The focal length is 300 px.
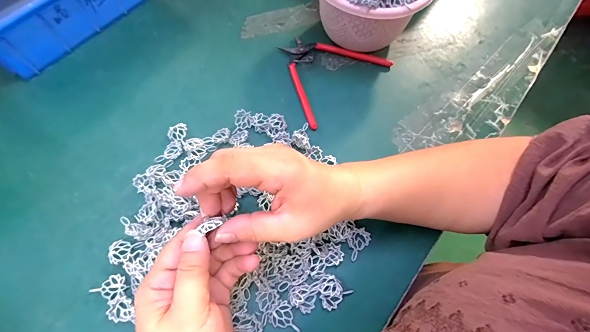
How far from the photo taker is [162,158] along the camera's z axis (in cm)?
33.3

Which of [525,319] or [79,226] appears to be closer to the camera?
[525,319]

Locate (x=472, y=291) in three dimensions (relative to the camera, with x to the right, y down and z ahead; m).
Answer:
(0.120, 0.085, 0.202)

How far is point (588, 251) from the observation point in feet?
0.618

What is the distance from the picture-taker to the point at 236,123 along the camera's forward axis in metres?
0.353

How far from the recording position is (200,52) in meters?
0.408

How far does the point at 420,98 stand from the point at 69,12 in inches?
17.85

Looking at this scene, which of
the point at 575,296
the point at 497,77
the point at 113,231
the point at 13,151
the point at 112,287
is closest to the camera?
the point at 575,296

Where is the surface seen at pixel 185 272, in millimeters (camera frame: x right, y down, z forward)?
(-72, 69, 195)

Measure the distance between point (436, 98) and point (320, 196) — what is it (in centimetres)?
26.4

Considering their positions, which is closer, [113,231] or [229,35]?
[113,231]

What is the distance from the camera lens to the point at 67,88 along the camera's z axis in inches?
14.80

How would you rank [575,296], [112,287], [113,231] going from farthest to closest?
[113,231] → [112,287] → [575,296]

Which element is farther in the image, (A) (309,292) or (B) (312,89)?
(B) (312,89)

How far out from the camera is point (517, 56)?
420 mm

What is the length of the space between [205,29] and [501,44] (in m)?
0.423

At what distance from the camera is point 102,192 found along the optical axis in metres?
0.318

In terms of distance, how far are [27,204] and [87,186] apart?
0.061 m

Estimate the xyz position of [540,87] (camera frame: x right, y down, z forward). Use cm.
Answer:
(104.7, -33.4, 127.7)

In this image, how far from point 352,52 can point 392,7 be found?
0.082 meters

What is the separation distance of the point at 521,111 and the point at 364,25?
1.239 metres

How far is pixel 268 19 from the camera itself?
1.431ft

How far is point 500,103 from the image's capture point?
0.385 metres
